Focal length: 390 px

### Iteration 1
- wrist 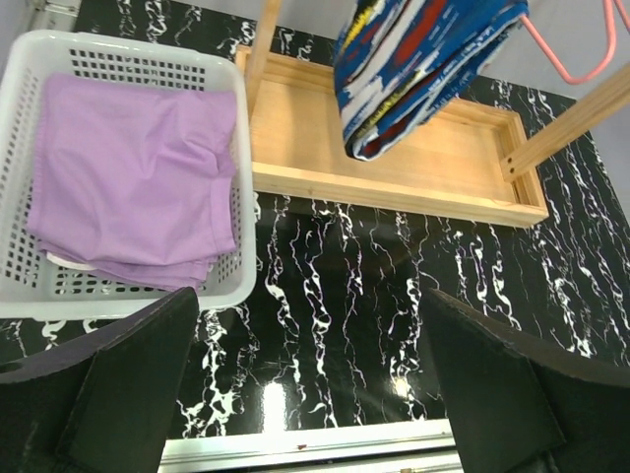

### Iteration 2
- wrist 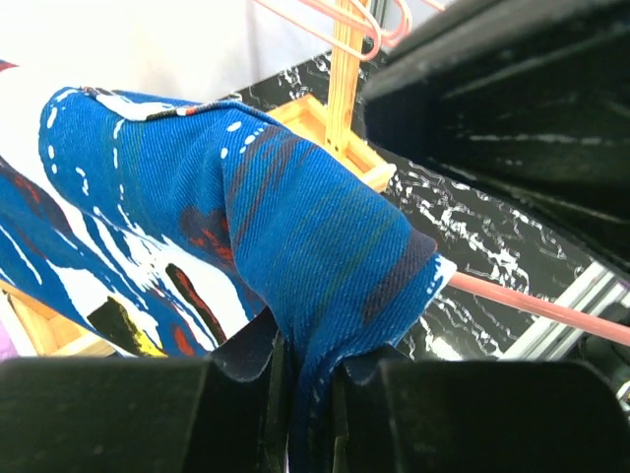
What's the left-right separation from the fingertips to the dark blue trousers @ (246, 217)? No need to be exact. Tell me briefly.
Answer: Looks like 17 mm left.
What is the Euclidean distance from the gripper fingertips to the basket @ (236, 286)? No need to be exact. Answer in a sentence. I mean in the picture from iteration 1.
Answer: It's 278 mm.
